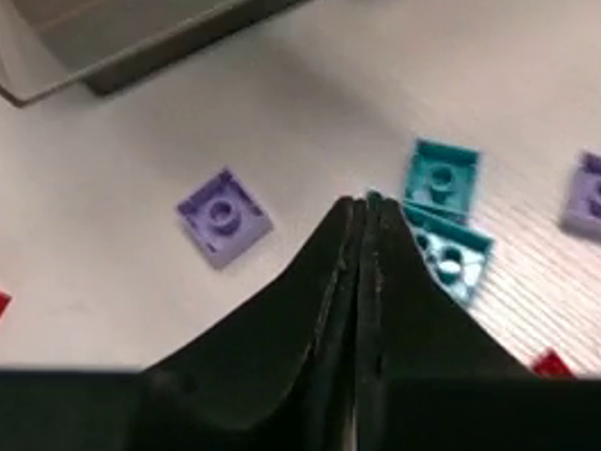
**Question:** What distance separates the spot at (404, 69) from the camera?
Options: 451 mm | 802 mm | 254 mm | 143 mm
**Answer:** 451 mm

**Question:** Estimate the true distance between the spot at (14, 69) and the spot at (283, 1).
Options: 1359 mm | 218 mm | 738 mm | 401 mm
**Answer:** 218 mm

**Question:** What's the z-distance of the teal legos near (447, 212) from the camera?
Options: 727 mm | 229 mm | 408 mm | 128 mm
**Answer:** 408 mm

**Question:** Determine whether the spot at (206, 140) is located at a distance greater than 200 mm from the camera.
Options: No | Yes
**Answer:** Yes

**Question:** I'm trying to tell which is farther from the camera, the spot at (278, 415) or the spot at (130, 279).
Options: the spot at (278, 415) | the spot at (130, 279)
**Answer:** the spot at (130, 279)

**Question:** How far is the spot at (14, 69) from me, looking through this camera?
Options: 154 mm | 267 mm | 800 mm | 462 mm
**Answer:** 267 mm

